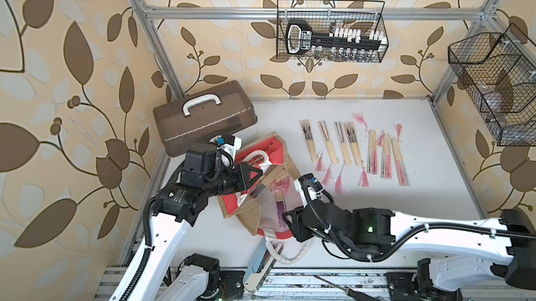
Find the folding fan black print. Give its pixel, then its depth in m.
(305, 123), 1.122 m
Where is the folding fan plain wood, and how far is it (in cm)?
(327, 179), 96.7 cm
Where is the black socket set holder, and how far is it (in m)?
(370, 47), 0.856 m
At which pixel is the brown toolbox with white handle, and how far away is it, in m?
(192, 119), 0.895 m
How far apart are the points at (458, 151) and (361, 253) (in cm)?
83.2
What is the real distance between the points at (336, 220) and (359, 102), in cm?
80.8
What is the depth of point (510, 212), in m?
0.43
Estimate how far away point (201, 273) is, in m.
0.63
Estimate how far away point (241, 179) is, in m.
0.62
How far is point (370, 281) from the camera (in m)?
0.76
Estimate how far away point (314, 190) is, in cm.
60.9
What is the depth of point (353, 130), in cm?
110.3
